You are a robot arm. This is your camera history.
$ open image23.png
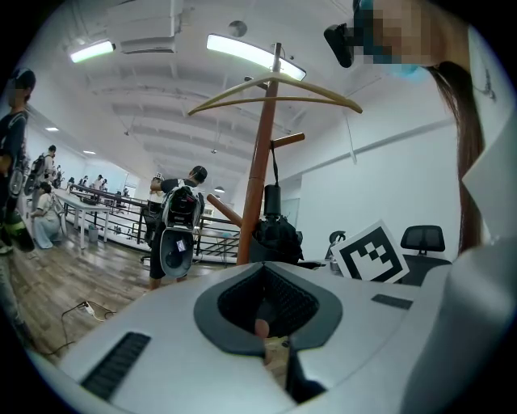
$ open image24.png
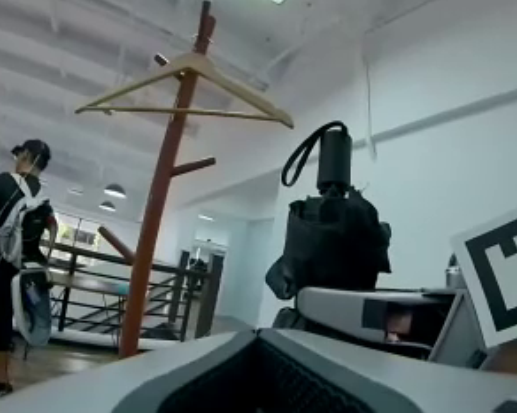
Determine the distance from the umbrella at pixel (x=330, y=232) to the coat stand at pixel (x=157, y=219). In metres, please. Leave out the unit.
0.34

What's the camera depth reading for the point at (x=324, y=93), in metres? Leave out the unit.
2.24

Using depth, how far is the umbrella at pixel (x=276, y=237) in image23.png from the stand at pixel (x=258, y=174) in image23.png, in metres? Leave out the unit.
0.12

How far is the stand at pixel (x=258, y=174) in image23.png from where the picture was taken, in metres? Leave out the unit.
0.23

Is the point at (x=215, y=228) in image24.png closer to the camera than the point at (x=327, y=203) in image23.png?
no

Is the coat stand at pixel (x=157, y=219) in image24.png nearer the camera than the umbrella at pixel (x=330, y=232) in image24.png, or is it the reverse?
umbrella

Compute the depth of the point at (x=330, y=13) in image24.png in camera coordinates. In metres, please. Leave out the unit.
2.06

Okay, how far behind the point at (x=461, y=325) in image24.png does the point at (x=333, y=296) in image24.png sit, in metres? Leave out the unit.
0.06

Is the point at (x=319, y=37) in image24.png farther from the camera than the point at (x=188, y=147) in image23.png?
no

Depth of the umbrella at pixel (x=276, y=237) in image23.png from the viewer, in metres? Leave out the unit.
0.18

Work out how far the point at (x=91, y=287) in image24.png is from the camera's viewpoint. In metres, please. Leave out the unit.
2.13

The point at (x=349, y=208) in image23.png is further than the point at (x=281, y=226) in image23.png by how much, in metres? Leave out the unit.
1.07

